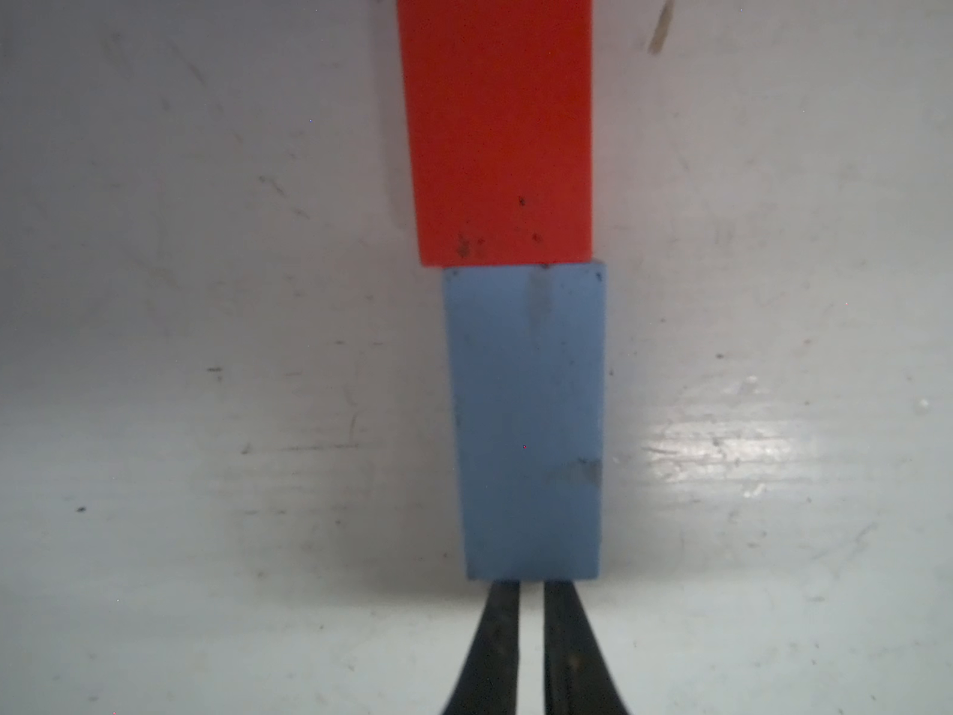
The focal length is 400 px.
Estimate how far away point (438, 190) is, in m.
0.068
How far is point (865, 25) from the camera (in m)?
0.069
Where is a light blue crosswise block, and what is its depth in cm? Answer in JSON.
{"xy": [525, 313], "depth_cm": 7.2}
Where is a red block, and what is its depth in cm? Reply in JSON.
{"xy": [497, 58], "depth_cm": 6.3}
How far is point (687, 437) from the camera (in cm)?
9.0
